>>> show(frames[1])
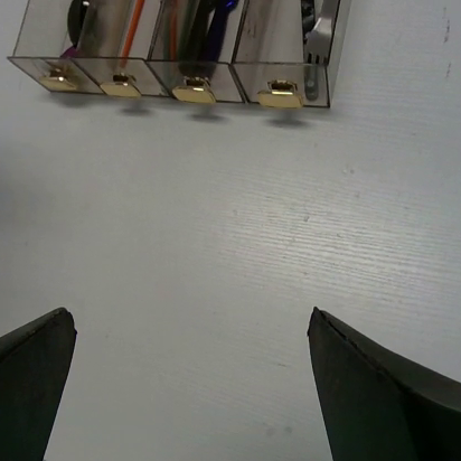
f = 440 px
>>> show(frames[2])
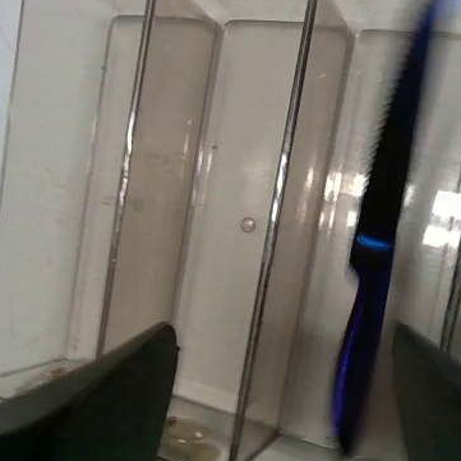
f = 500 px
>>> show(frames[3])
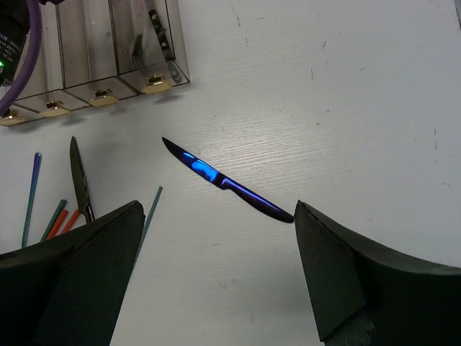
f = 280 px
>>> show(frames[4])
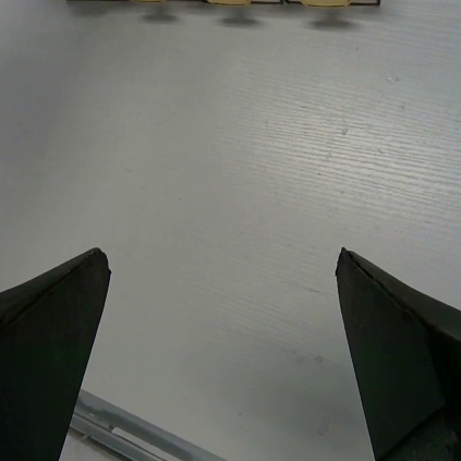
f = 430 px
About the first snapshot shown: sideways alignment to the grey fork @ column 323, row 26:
10.7 centimeters to the right
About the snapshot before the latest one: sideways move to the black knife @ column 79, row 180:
22.4 centimeters to the left
